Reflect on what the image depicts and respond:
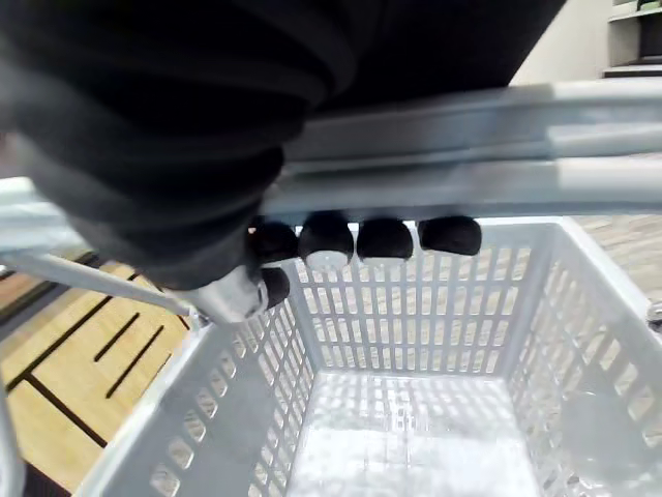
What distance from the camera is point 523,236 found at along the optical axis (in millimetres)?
254

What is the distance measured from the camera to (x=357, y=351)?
361mm

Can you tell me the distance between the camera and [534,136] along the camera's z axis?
0.217ft

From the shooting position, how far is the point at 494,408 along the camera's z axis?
0.316m

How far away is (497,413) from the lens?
312 mm

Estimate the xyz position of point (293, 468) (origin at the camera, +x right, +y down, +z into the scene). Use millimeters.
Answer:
(-30, 203, 305)

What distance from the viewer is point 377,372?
37.1cm

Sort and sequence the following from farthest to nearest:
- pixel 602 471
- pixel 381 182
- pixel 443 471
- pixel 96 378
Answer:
1. pixel 96 378
2. pixel 443 471
3. pixel 602 471
4. pixel 381 182

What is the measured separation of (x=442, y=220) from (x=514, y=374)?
308mm

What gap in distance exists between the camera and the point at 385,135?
6.9 cm

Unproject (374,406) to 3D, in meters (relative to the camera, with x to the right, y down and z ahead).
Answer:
(0.056, 0.159, 0.342)

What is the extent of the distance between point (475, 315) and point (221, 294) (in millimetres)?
281

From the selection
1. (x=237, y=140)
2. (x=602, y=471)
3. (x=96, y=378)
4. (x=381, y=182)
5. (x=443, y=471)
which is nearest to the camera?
(x=237, y=140)

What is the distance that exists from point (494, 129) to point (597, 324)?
184 millimetres

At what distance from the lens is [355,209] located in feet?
0.278

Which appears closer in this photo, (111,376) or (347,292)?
(347,292)

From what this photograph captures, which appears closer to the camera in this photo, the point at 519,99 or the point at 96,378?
the point at 519,99

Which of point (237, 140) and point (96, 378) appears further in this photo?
point (96, 378)

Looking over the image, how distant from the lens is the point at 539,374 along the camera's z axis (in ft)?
0.872

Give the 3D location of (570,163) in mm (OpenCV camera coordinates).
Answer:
(54, -21, 68)

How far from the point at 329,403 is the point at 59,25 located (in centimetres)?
36.9

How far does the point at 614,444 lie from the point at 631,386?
35 mm
